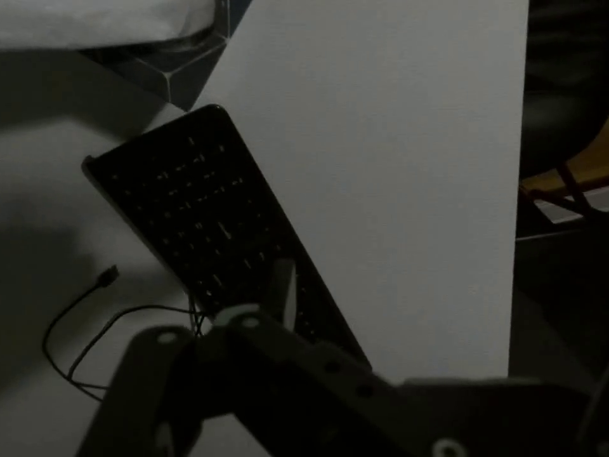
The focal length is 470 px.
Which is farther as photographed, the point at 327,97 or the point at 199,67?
the point at 327,97

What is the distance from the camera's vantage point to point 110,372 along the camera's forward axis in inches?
25.61

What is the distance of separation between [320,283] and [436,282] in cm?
15.9

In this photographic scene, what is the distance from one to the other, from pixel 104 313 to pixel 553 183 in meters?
1.272

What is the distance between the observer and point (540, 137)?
2.568 feet

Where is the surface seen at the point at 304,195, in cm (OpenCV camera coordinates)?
(0.0, -3.6, 50.1)

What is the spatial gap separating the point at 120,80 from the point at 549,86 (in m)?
0.659

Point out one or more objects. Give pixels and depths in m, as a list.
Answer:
- plug (108, 276): 0.540 m

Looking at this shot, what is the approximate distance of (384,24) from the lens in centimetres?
40.1

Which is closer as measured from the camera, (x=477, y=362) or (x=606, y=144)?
(x=477, y=362)

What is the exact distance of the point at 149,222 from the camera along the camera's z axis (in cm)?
47.4

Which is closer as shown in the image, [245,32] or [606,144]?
[245,32]

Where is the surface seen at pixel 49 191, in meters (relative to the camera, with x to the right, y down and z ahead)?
(-0.251, -0.037, 0.476)

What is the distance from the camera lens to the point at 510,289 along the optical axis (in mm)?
618

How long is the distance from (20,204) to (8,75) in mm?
133

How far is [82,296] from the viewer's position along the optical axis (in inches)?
22.07

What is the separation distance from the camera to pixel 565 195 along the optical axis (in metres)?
1.312

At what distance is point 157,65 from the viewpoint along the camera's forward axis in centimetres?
28.4
